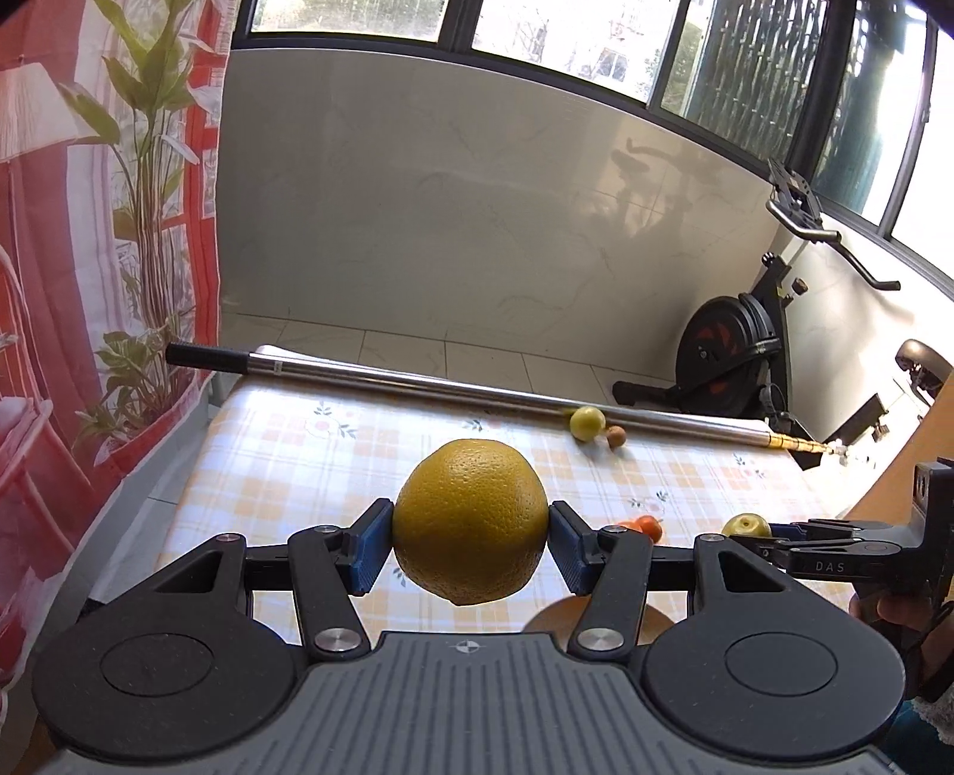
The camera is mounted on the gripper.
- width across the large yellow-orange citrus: 0.05 metres
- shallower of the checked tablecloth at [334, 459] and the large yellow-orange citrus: the large yellow-orange citrus
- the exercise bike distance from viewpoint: 1.24 metres
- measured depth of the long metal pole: 0.57 metres
